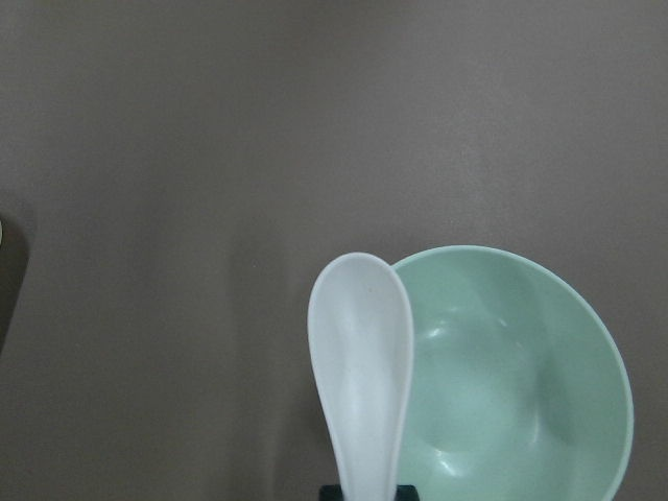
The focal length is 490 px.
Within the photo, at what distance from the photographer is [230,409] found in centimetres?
25.8

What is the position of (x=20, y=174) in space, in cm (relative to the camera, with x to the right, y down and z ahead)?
(-19.9, -5.0, 30.6)

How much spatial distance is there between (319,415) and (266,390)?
0.032 metres

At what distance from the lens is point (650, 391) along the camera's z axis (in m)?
0.270

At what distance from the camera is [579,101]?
0.346 meters

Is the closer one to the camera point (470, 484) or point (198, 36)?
point (470, 484)

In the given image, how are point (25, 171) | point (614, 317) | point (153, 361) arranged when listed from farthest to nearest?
point (25, 171)
point (614, 317)
point (153, 361)

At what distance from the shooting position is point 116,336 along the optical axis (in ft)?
0.887

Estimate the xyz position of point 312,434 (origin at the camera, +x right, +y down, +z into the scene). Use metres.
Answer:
(-0.011, 0.095, 0.255)

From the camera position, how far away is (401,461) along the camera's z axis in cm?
24.7

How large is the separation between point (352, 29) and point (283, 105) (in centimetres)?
8.7

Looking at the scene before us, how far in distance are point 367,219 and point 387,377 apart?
150mm

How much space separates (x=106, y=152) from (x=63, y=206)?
4.4 cm

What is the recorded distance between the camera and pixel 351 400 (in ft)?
0.539

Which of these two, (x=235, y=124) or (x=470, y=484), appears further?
(x=235, y=124)

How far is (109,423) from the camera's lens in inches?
9.96

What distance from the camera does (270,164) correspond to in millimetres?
316

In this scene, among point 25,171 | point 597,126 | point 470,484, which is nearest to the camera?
point 470,484

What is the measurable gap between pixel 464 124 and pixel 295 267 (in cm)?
15.5

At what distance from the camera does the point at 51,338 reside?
268mm

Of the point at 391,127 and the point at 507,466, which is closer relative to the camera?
the point at 507,466

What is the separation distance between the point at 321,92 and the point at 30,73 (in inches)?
8.02

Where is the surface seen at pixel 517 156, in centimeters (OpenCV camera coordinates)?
(12.3, -6.6, 32.7)
